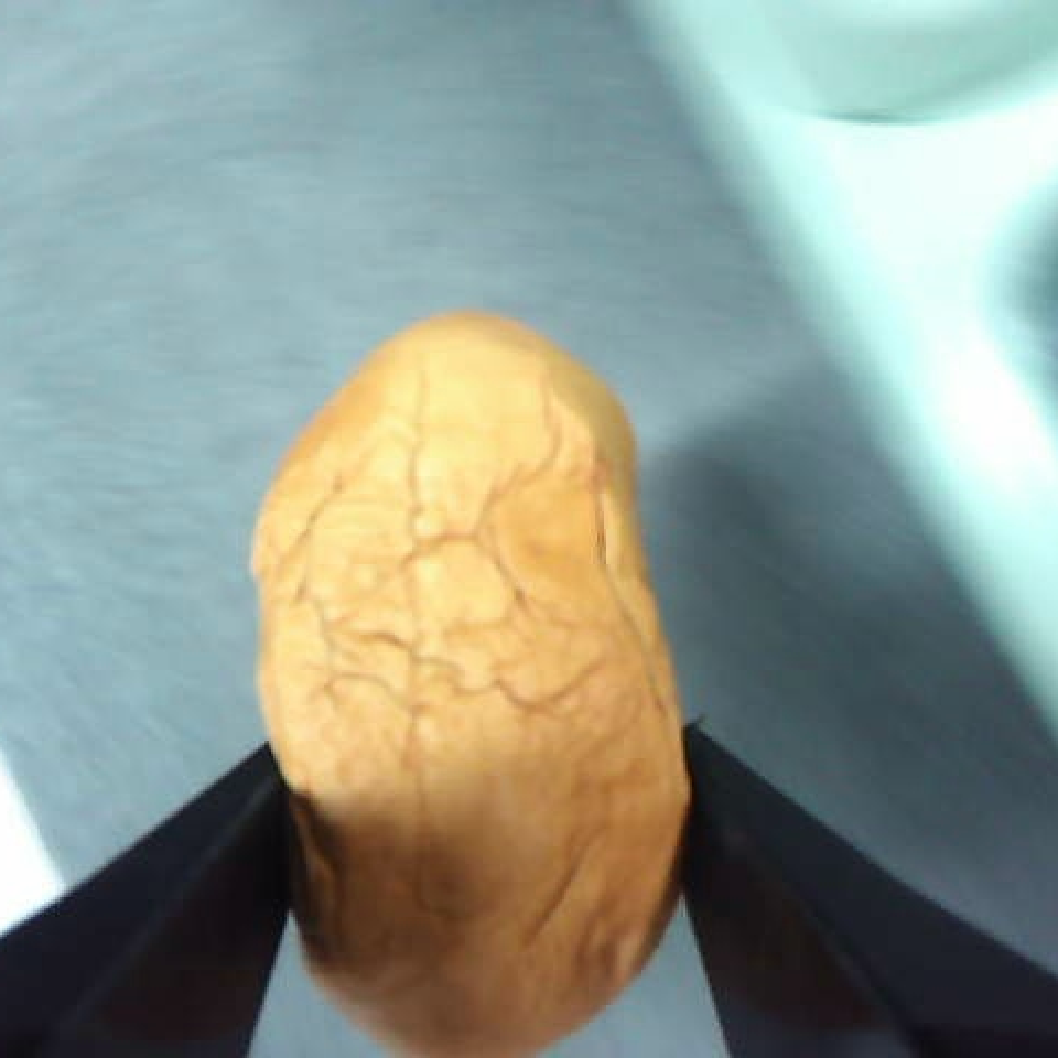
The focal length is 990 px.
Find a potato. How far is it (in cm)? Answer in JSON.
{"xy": [466, 684], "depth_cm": 9.4}
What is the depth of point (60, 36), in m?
0.246
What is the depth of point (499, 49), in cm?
23.6
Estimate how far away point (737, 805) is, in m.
0.098
